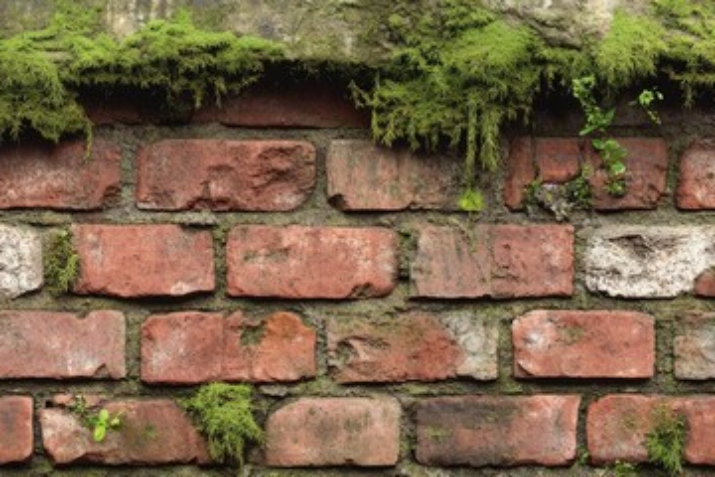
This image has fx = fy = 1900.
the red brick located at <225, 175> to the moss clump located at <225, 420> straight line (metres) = 0.29
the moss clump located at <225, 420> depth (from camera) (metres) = 2.26
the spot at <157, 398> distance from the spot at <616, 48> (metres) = 0.69
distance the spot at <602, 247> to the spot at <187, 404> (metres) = 0.54
